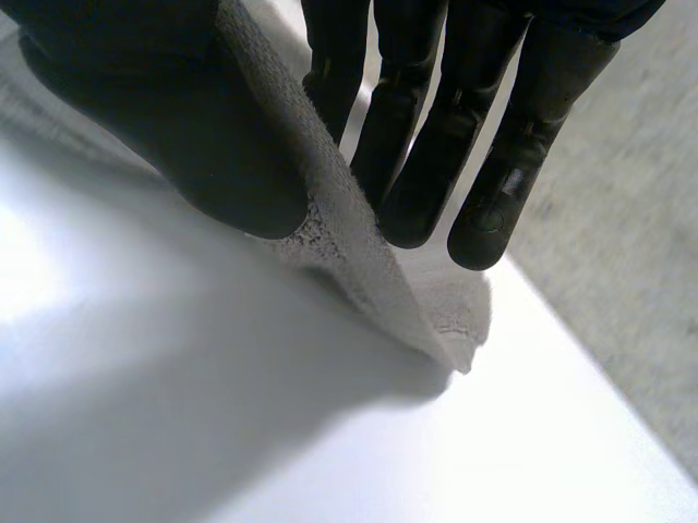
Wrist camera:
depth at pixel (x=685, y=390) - 46.7 cm
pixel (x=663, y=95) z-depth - 46.0 cm
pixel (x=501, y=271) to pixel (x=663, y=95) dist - 25.5 cm
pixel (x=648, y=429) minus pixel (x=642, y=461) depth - 7.9 cm
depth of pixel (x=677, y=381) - 47.1 cm
